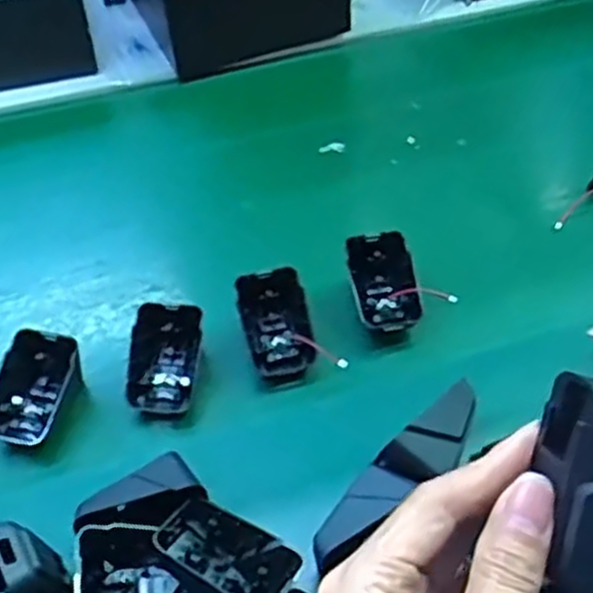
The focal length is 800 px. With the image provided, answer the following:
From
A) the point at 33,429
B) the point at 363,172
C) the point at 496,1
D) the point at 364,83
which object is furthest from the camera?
the point at 496,1

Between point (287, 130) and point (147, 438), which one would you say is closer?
point (147, 438)

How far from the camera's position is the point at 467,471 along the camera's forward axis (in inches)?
10.29

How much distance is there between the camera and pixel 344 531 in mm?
401

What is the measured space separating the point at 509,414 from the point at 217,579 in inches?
8.05

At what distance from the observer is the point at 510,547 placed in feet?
0.786

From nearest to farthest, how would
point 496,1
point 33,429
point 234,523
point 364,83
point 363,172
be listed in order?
point 234,523 → point 33,429 → point 363,172 → point 364,83 → point 496,1

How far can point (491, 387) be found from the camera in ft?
1.628

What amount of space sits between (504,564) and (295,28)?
636 millimetres

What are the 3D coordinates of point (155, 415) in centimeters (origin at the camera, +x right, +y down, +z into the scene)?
(-8.7, 7.4, 48.9)

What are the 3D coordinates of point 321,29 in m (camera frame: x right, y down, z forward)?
(0.025, -0.259, 0.781)

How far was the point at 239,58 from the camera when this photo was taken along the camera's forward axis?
2.563 ft

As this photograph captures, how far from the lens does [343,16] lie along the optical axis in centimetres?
77.9

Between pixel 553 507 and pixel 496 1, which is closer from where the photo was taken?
pixel 553 507

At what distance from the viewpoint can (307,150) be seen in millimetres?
691

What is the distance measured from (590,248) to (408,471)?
0.343 metres

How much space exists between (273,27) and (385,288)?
339 millimetres

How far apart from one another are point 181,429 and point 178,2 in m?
0.416

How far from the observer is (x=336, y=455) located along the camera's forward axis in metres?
0.478

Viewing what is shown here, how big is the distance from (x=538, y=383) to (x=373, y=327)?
4.38 inches

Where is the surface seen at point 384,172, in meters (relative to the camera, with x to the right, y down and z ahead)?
(0.076, -0.106, 0.689)

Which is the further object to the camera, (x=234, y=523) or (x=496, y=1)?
(x=496, y=1)

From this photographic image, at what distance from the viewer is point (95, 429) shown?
50.6cm
